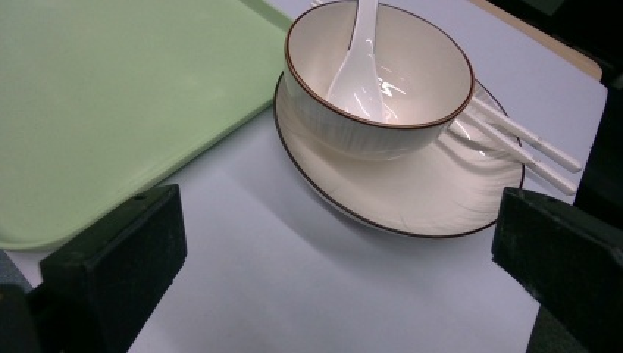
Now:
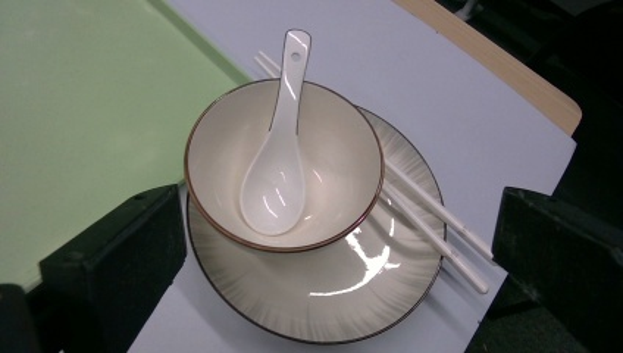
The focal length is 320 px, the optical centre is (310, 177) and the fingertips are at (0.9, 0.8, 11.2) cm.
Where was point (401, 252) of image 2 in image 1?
[477, 171]
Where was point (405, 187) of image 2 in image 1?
[480, 109]
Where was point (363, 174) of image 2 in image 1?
[446, 89]
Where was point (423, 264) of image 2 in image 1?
[501, 176]
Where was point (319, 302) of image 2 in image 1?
[409, 211]
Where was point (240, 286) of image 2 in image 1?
[336, 193]
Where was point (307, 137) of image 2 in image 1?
[385, 57]
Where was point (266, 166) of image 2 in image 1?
[348, 83]
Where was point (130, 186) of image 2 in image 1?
[204, 117]
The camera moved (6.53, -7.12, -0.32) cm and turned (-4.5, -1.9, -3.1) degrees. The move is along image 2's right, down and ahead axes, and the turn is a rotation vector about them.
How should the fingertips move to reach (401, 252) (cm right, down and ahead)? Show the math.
Match in image 1: (477, 171)
Lens distortion: small
With the camera's turn undone = (477, 171) rotated by (4.5, 1.9, 3.1) degrees = (492, 155)
Parallax in y = 155 - 252 = -97 px
Pixels from centre = 155 - 177 = -22 px
Depth = (focal length · move down - pixels from centre · move ahead) / parallax = (320 · (-7.12) - (-22) · (-0.32)) / (-97) = (-2278.4 - 7.04) / (-97) = -2285.44 / (-97) = 23.6 cm
Right of the camera = (x - centre x) · depth / focal length = (401 - 310) · 23.6 / 320 = 6.7 cm
Down from the camera = (y - centre y) · depth / focal length = (252 - 177) · 23.6 / 320 = 5.5 cm
From the fingertips = (right, down, depth) - fingertips = (6.7, 5.5, 23.6) - (0.9, 0.8, 11.2) = (5.8, 4.7, 12.4) cm
Between the fingers? no
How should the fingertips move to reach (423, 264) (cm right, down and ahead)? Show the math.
Match in image 1: (501, 176)
Lens distortion: small
With the camera's turn undone = (501, 176) rotated by (4.5, 1.9, 3.1) degrees = (517, 161)
Parallax in y = 161 - 264 = -103 px
Pixels from centre = 161 - 177 = -16 px
Depth = (focal length · move down - pixels from centre · move ahead) / parallax = (320 · (-7.12) - (-16) · (-0.32)) / (-103) = (-2278.4 - 5.12) / (-103) = -2283.52 / (-103) = 22.2 cm
Right of the camera = (x - centre x) · depth / focal length = (423 - 310) · 22.2 / 320 = 7.8 cm
Down from the camera = (y - centre y) · depth / focal length = (264 - 177) · 22.2 / 320 = 6.0 cm
From the fingertips = (right, down, depth) - fingertips = (7.8, 6.0, 22.2) - (0.9, 0.8, 11.2) = (6.9, 5.2, 11.0) cm
Between the fingers? no
